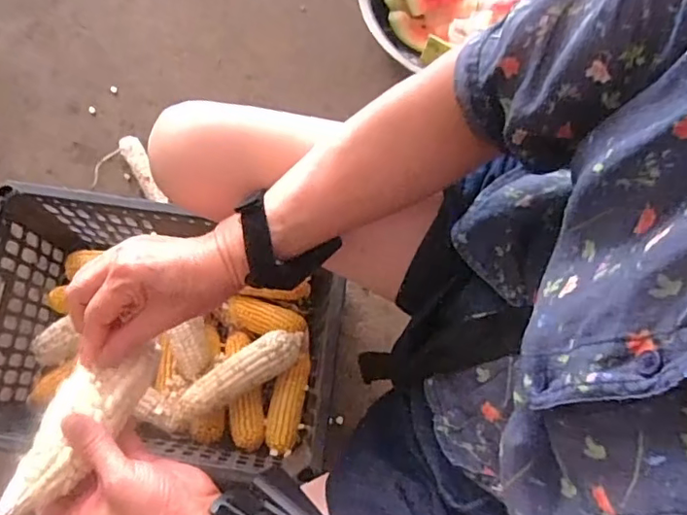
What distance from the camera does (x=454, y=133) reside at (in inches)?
15.31

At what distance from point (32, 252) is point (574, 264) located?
0.701 metres

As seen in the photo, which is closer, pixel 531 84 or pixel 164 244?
pixel 531 84

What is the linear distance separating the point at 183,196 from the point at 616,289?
1.071ft

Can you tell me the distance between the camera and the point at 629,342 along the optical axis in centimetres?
26.4

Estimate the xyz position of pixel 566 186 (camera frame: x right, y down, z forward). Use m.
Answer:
(0.168, -0.055, 0.438)

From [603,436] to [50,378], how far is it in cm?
73.1

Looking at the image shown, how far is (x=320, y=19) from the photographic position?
1.032 metres

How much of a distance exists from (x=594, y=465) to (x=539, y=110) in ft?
0.617

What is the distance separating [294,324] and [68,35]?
0.670 meters

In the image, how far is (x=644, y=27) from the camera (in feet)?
0.884

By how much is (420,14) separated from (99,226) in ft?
2.163

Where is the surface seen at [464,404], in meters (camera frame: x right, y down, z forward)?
(0.089, 0.109, 0.428)

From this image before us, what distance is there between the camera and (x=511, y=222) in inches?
17.18

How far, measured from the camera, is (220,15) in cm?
101.9

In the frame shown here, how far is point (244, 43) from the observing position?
1012 mm

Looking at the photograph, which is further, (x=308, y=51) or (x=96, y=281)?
(x=308, y=51)

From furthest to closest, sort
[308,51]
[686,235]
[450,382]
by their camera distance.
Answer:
1. [308,51]
2. [450,382]
3. [686,235]

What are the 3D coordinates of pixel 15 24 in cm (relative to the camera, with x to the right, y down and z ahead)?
(-59.6, -42.2, 95.5)

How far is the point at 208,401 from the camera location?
73.4cm

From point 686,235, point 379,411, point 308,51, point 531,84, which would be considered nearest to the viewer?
point 686,235

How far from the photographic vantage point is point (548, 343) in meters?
0.311

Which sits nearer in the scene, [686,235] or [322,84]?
[686,235]
